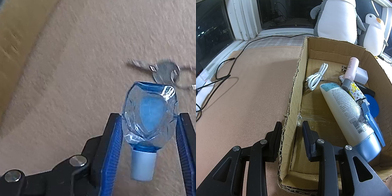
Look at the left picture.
How far is the box located at (x=33, y=14) from me, looking through this camera? Roughly is fine. Roughly 0.19 m.
Which has the larger depth value, the spot at pixel (x=124, y=16) or the spot at pixel (x=141, y=103)? The spot at pixel (x=124, y=16).
Please report the distance between the lens and the spot at pixel (x=15, y=15). Roughly is fine. Roughly 0.17 m.
Depth of the spot at pixel (x=33, y=166) from the viewer? Roughly is fine. Roughly 0.18 m.
Camera-to-spot at pixel (x=59, y=60) range? Roughly is fine. Roughly 0.20 m.
How much distance lies between the box located at (x=33, y=14) and the spot at pixel (x=15, y=15), point to point? Roughly is fine. Roughly 0.03 m.
Please report the distance between the lens and the spot at pixel (x=55, y=2). Roughly is fine. Roughly 0.21 m.
